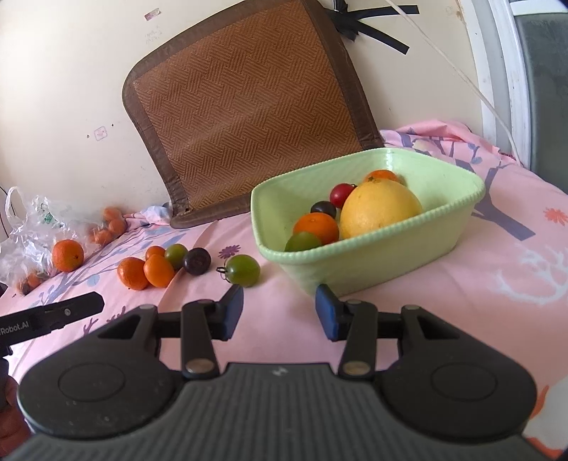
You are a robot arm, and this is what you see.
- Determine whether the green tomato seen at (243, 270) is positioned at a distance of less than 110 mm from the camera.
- no
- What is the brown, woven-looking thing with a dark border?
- A brown chair back
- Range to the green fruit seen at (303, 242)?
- approx. 191 mm
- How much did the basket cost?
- The photo can't show what the basket cost.
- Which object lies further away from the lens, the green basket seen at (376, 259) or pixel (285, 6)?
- pixel (285, 6)
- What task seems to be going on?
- A gripper seems to be sorting or moving small fruits or tomatoes on a table.
